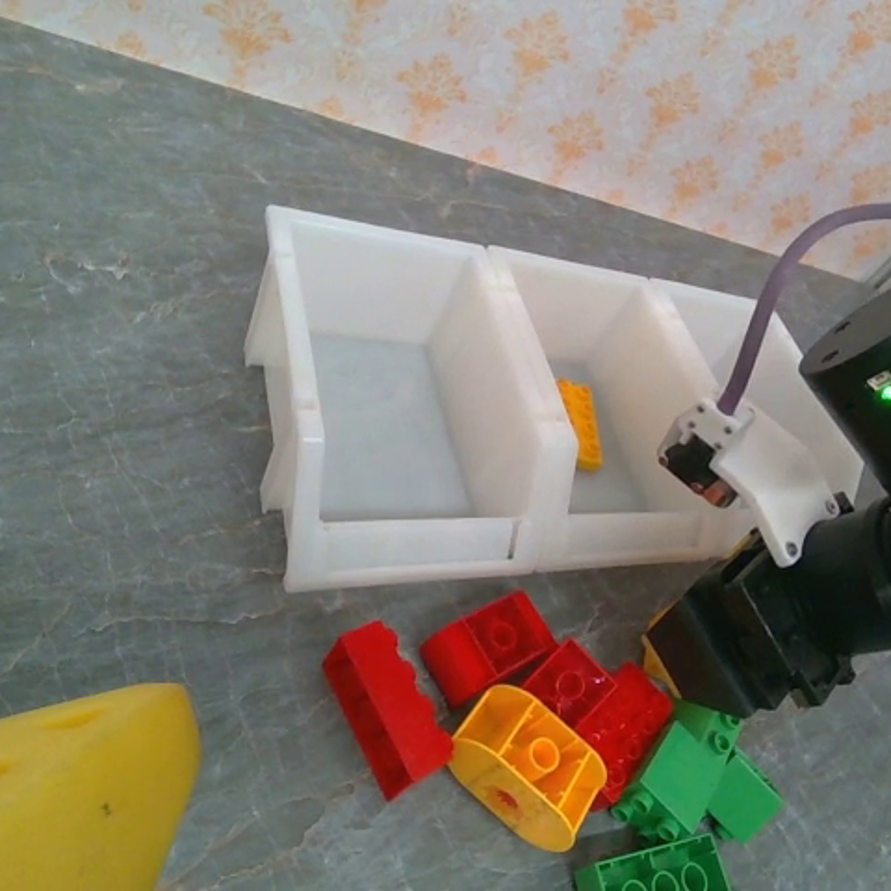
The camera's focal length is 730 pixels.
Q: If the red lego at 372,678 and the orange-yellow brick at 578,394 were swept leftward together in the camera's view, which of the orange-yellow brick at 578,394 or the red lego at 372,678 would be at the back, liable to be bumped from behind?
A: the orange-yellow brick
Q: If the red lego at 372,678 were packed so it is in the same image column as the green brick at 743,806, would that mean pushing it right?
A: yes
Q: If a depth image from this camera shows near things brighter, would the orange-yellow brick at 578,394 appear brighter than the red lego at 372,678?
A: no
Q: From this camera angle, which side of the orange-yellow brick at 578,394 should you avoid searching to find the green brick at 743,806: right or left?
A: left
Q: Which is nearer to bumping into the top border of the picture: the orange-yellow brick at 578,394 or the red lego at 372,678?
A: the orange-yellow brick
